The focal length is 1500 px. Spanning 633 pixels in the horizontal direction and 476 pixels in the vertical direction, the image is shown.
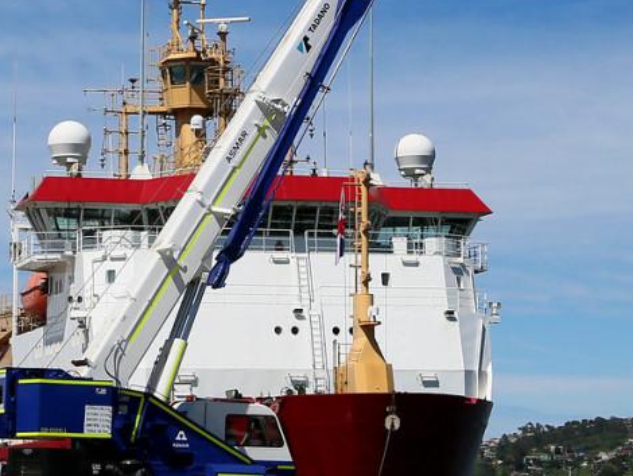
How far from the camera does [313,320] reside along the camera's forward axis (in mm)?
33572

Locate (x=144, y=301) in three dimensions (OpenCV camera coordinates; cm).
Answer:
(-272, 100, 2373)

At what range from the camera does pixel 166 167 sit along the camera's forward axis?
43.9 m

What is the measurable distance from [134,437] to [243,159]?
5.14 meters

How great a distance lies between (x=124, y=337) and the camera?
2325 cm

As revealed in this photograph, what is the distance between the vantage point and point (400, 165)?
40.5m

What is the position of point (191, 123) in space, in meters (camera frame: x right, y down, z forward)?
(-3.52, -3.24, 42.39)

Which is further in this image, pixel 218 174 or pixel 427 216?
pixel 427 216

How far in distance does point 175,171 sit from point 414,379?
8029 mm

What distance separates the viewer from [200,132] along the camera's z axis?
42.9 m

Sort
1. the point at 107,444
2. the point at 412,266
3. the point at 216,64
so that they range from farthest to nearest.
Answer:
the point at 216,64
the point at 412,266
the point at 107,444

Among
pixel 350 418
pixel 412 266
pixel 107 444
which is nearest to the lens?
pixel 107 444

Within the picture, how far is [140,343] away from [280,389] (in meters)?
9.60

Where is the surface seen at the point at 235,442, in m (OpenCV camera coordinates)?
(-1.29, 3.25, 23.80)

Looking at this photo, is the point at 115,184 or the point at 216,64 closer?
the point at 115,184

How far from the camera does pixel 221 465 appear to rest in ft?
75.7

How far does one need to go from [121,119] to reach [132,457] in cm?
2584

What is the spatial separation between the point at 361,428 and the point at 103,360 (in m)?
6.06

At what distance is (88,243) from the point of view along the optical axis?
36.1 m

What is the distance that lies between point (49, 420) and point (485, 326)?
1651cm

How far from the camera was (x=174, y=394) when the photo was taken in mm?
32280

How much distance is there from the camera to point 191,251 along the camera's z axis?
24.2 metres
